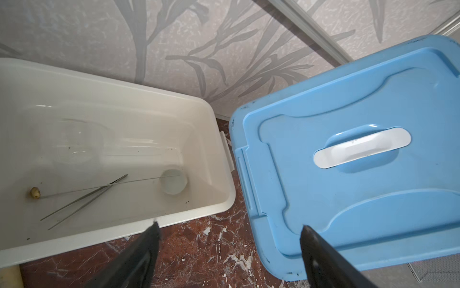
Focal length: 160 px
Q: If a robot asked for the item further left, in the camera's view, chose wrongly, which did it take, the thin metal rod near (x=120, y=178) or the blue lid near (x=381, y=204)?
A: the blue lid
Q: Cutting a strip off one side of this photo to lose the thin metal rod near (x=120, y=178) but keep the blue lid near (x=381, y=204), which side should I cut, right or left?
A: left
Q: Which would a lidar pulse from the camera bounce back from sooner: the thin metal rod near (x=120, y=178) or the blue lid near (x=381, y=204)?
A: the blue lid
